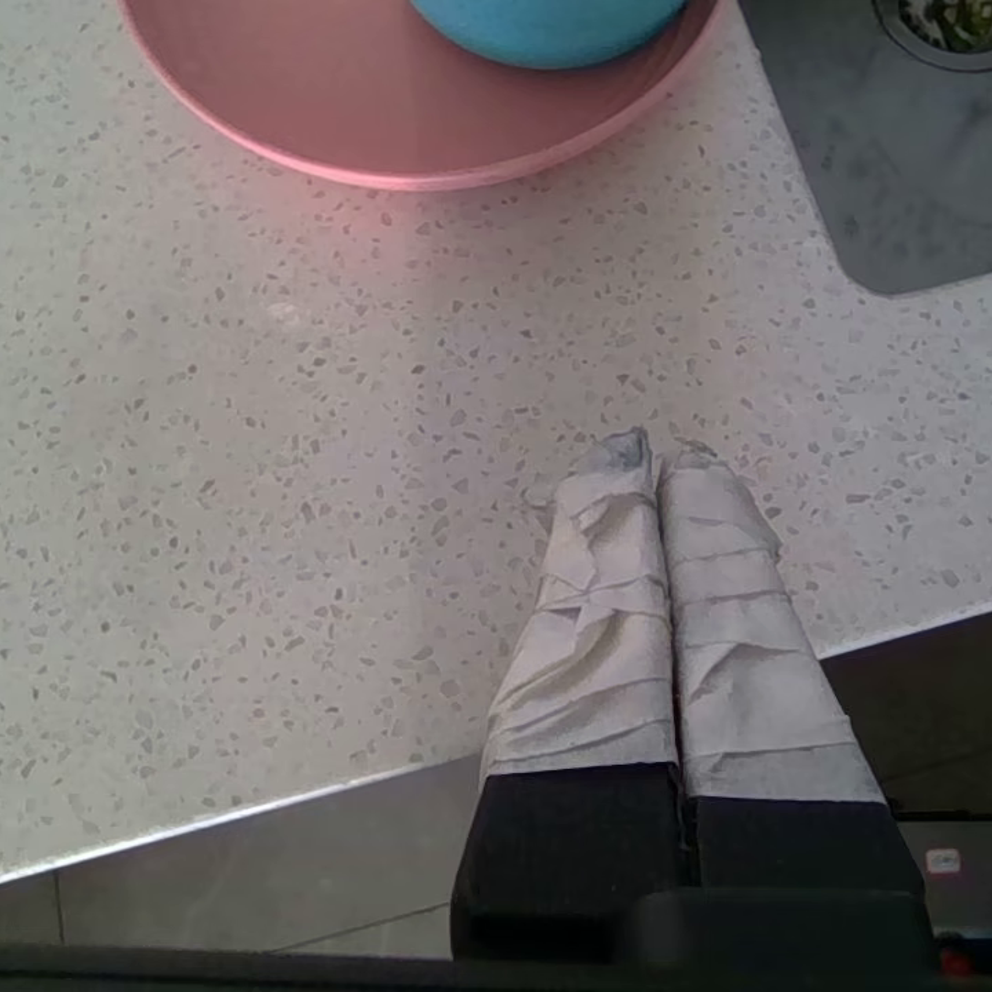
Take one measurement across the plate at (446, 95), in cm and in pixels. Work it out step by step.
True size ≈ 14.9 cm
Endpoints: (174, 95), (667, 95)
Size in the image = 667 - 174 = 493 px
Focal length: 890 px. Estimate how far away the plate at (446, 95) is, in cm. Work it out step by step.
Distance = focal length · true size / size in the image = 890 · 14.9 / 493 = 26.9 cm
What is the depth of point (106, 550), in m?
0.261
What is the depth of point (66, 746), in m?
0.247
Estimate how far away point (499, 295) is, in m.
0.281
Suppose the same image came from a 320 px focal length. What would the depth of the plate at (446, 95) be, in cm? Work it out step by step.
Distance = focal length · true size / size in the image = 320 · 14.9 / 493 = 9.7 cm
